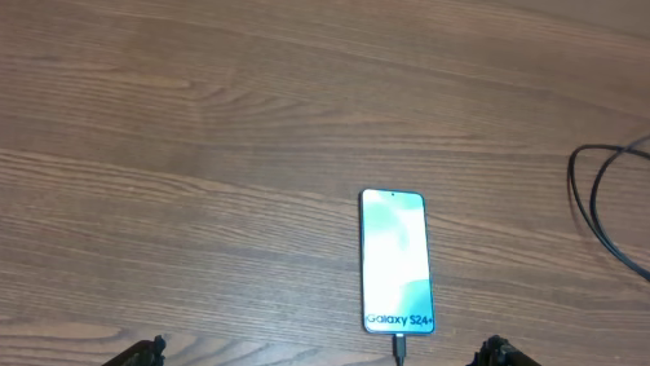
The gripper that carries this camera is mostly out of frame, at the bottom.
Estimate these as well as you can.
Query: Under 0.68 metres from my fingertips to the phone? Yes or no?
Result: yes
